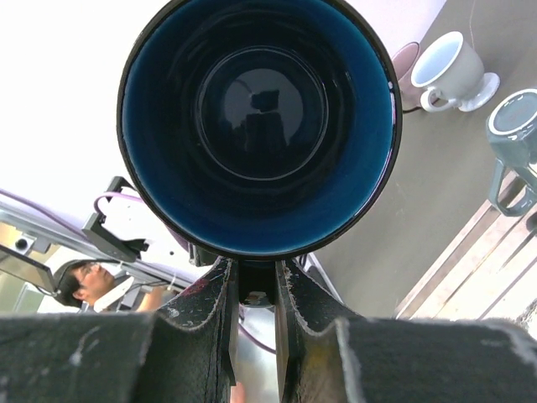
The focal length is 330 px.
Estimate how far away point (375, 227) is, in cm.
58.7
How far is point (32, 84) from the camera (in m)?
0.686
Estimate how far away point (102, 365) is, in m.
0.030
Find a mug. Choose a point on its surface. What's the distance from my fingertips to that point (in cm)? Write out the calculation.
Where the fingertips would meet: at (260, 249), depth ≈ 14.9 cm
Mug: at (450, 69), depth ≈ 44.2 cm
Forward = object depth - fingertip depth = 44.2 - 14.9 = 29.3 cm
Right of the fingertips ≈ 25.1 cm
Down from the fingertips ≈ -20.4 cm
Straight-line distance = sqrt(forward^2 + right^2 + down^2) = sqrt(29.3^2 + 25.1^2 + (-20.4)^2) = 43.6 cm
